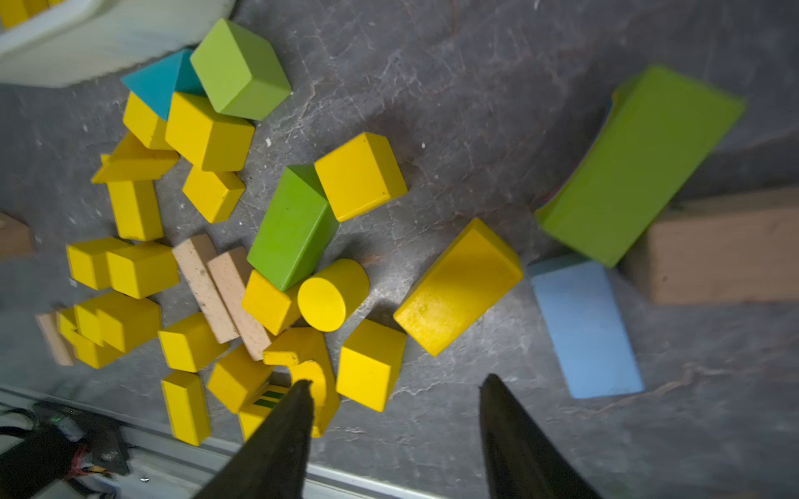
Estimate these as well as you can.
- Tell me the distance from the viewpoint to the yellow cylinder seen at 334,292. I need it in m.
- Somewhere near 0.15 m.
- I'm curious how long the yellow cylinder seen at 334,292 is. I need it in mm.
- Approximately 42 mm.
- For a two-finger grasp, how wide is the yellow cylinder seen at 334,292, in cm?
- Something like 3 cm.
